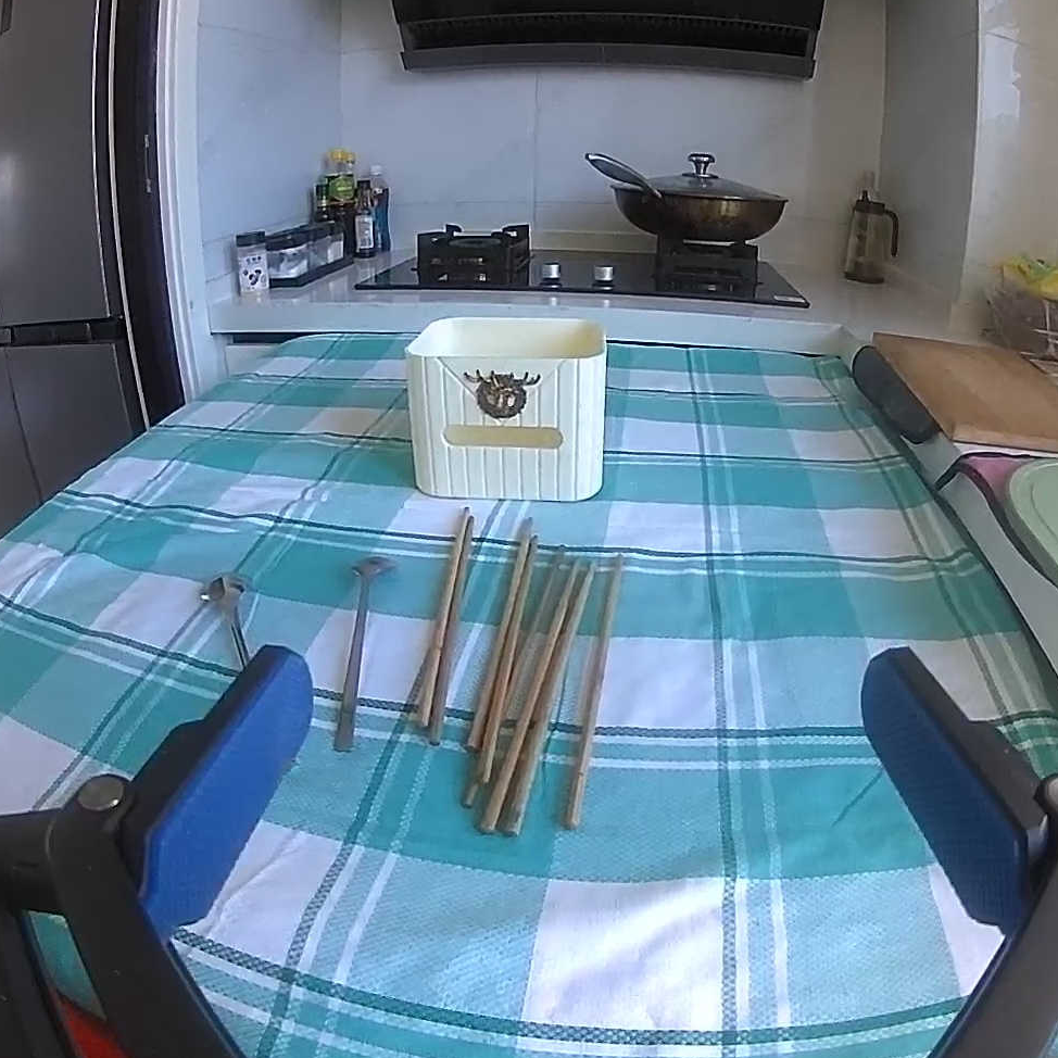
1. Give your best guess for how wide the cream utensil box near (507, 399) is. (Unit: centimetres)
Somewhere near 15.6 cm.
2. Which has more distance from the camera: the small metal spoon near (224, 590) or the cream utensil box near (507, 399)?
The more distant is the cream utensil box.
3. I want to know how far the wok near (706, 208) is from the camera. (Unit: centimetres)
102.4 cm, roughly.
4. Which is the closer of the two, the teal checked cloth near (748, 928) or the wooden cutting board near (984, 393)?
the teal checked cloth
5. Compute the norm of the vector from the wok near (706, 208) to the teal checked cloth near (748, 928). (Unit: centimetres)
I get 100.9 cm.
